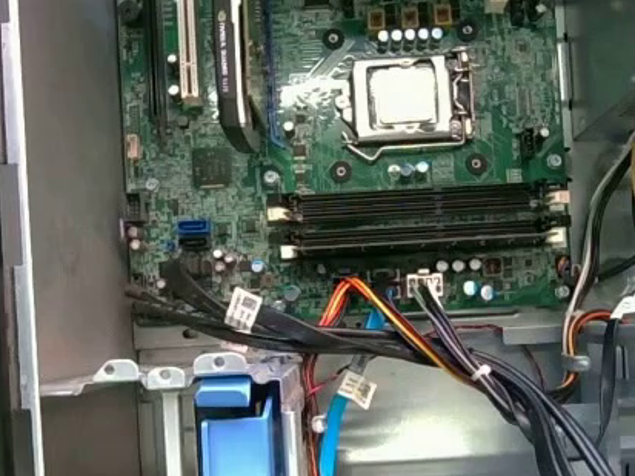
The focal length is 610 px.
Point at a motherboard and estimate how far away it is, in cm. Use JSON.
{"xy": [342, 109], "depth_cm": 33.7}
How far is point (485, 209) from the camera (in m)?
0.33
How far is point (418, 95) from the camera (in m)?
0.33
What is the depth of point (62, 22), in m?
0.27
